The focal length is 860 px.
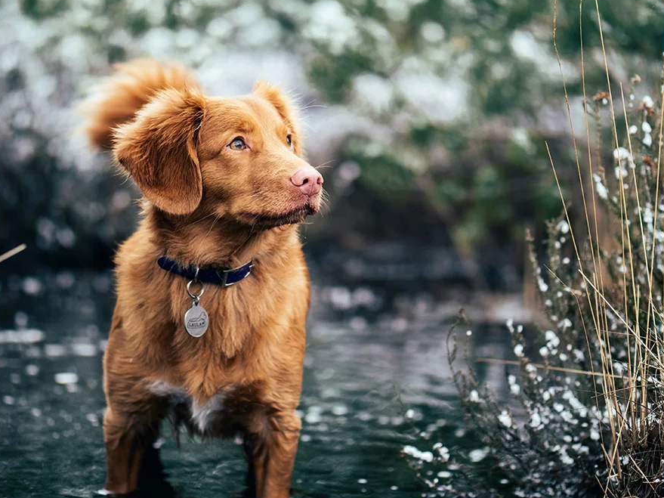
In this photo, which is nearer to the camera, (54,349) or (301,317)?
(301,317)

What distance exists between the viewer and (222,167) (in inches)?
117

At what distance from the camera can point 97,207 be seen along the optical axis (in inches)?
455

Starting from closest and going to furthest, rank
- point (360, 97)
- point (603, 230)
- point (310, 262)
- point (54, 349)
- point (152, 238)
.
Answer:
1. point (152, 238)
2. point (54, 349)
3. point (603, 230)
4. point (360, 97)
5. point (310, 262)

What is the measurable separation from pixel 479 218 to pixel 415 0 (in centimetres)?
253

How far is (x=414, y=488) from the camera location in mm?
3648

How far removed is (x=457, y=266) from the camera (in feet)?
41.6

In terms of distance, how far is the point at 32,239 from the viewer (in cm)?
1168

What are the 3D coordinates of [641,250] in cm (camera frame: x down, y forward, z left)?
(1, 325, -115)

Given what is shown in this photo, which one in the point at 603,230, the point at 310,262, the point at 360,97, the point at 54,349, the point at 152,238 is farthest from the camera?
the point at 310,262

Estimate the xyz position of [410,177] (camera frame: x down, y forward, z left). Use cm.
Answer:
(-75, 910, -82)

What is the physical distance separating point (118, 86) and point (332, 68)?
17.0 feet

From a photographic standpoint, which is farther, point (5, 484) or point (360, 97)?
point (360, 97)

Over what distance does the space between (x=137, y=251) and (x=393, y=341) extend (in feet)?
14.8

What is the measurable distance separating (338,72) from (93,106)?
5.23 m

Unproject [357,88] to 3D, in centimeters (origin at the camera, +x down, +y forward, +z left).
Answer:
(-182, 981, -29)

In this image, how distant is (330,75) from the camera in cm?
869

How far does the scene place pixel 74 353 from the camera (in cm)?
650

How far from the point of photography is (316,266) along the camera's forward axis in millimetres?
12398

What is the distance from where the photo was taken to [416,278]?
11897 mm

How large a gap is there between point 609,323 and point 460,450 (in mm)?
1148

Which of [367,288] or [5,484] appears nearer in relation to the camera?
[5,484]

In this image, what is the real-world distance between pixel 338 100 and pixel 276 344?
5989 mm
